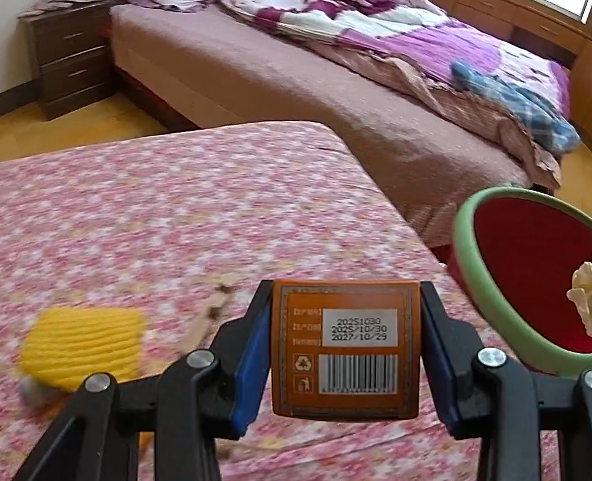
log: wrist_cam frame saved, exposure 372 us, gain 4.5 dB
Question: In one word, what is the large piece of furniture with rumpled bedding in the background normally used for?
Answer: Sleeping

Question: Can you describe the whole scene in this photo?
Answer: A black gripper is in front of a surface covered with a pink patterned cloth, where a yellow ridged item and a thin brown stick-like piece lie. A round container with a green rim and a dark red inside is on the right. Behind are a bed with rumpled bedding and a dark piece of furniture with drawers.

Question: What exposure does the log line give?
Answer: The log line gives an exposure of 372 us.

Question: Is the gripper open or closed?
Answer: The gripper is partly open, with its fingers closed around a small orange-brown box.

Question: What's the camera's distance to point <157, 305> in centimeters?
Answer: 26.3

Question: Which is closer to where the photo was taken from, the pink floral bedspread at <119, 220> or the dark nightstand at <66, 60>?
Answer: pink floral bedspread

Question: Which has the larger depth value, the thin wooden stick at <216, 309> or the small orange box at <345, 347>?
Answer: thin wooden stick

